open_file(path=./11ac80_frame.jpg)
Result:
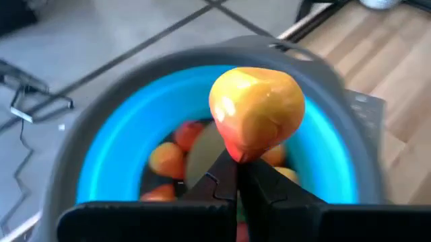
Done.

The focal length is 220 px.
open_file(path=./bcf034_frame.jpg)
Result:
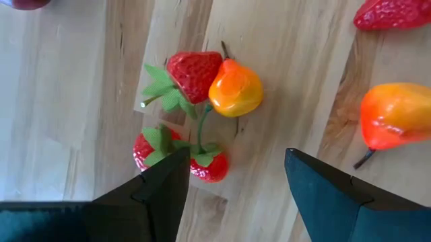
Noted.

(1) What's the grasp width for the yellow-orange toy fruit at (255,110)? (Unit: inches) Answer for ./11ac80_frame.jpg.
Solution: 1.4
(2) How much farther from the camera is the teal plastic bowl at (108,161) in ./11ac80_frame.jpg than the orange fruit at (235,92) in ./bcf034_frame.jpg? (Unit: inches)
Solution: 2.1
